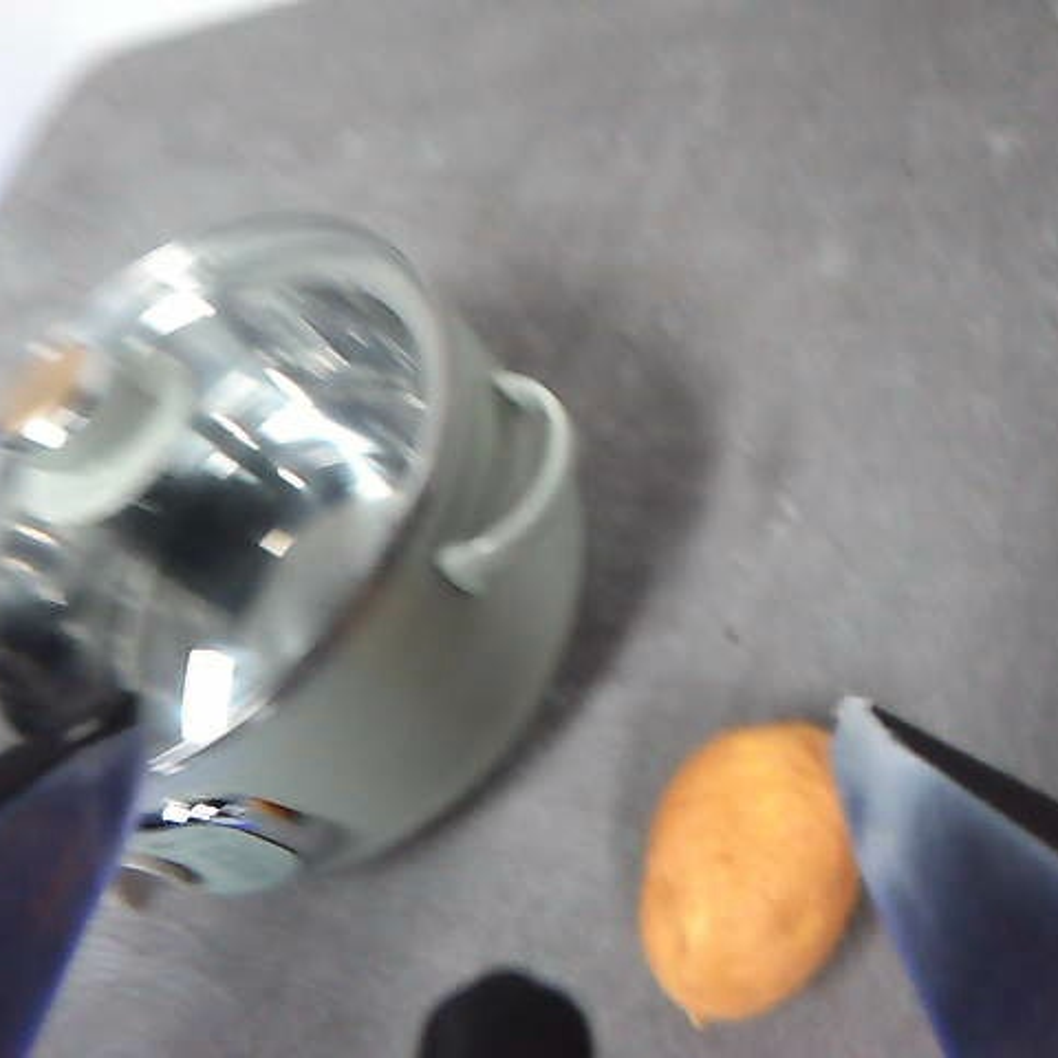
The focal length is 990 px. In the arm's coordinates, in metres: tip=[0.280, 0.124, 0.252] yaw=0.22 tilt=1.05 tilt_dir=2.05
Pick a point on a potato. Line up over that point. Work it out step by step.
Potato: pixel (750, 871)
Going straight down, the gripper lands at: (767, 992)
Gap right in the image: about 0.003 m
Gap up in the image: about 0.027 m
Image right, in the arm's axes = (cos(yaw), sin(yaw)) = (cos(0.22), sin(0.22)) = (0.976, 0.218)
Image up, in the arm's axes = (-sin(yaw), cos(yaw)) = (-0.218, 0.976)
Move = gap right * image right + gap up * image up = 0.003 * (0.976, 0.218) + 0.027 * (-0.218, 0.976) = (-0.003, 0.027) m
New position = tip + move = (0.280, 0.124) + (-0.003, 0.027) = (0.277, 0.151) m
Length of the move = sqrt((-0.003)^2 + 0.027^2) = 0.027 m
Lined up before the move (within 0.02 m)? 0.027 >= 0.02, so no
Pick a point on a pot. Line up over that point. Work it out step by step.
Pot: pixel (389, 706)
Going straight down, the gripper lands at: (767, 992)
Gap right in the image: about -0.096 m
Gap up in the image: about 0.079 m
Image right, in the arm's axes = (cos(yaw), sin(yaw)) = (cos(0.22), sin(0.22)) = (0.976, 0.218)
Image up, in the arm's axes = (-sin(yaw), cos(yaw)) = (-0.218, 0.976)
Move = gap right * image right + gap up * image up = -0.096 * (0.976, 0.218) + 0.079 * (-0.218, 0.976) = (-0.111, 0.056) m
New position = tip + move = (0.280, 0.124) + (-0.111, 0.056) = (0.169, 0.180) m
Length of the move = sqrt((-0.111)^2 + 0.056^2) = 0.124 m
Lined up before the move (within 0.02 m)? 0.124 >= 0.02, so no
